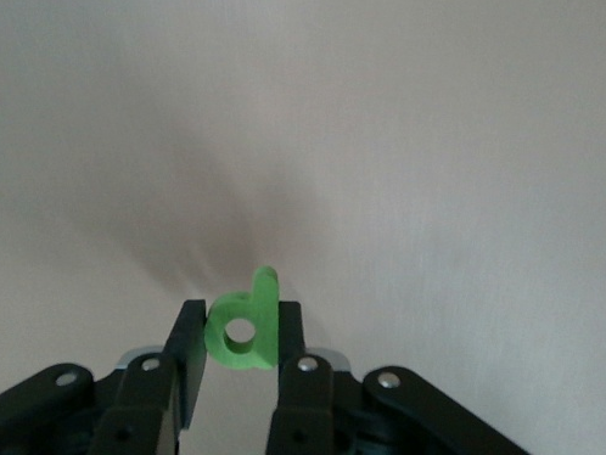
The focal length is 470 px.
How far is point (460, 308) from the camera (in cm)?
19.0
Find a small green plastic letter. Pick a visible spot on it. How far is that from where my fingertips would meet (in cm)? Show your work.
Where the fingertips would meet: pixel (240, 346), depth ≈ 16.4 cm
Small green plastic letter: pixel (257, 305), depth ≈ 14.1 cm
Ahead = object depth − fingertip depth = 14.1 − 16.4 = -2.3 cm
Right of the fingertips ≈ 0.6 cm
Down from the fingertips ≈ -2.1 cm
Total distance = √(ahead² + right² + down²) = √((-2.3)² + 0.6² + (-2.1)²) = 3.2 cm
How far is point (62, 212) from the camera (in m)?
0.187
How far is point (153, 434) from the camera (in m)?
0.086
